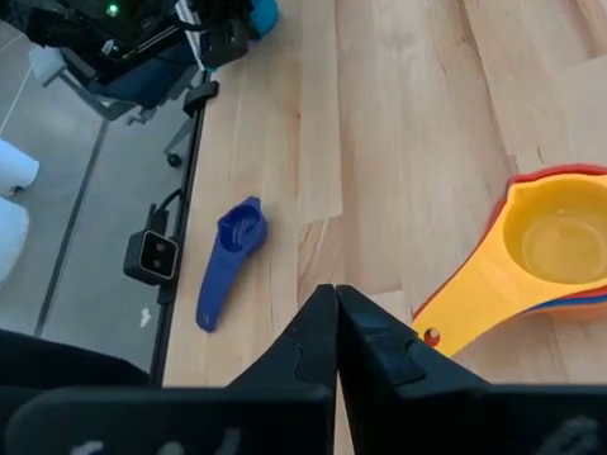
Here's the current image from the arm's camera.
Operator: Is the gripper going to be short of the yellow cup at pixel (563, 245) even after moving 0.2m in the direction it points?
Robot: nope
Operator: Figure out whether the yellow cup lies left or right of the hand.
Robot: right
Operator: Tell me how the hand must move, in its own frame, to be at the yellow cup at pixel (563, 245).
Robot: 0.139m to the right, 0.033m down, 0.116m forward
